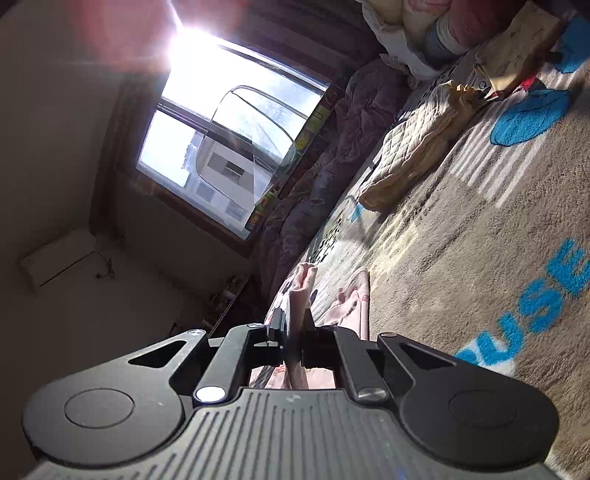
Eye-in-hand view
### How far would I have to move to get from the spot at pixel column 256, row 77 to the spot at pixel column 377, row 52 in a straight line?
a. 0.84 m
b. 2.52 m
c. 1.46 m
a

### How far would I have to move to get from the spot at pixel column 139, row 104 to the spot at pixel column 491, row 181 in a straight line?
a. 1.45 m
b. 4.35 m
c. 2.51 m
c

### How far would I have to move to get from the spot at pixel column 294, row 229 to the spot at pixel column 410, row 154 in a straight line?
a. 0.61 m
b. 1.21 m
b

### Identify whichever of the spot at pixel column 294, row 229 and the spot at pixel column 139, row 104 lies farther from the camera.
a. the spot at pixel column 294, row 229
b. the spot at pixel column 139, row 104
b

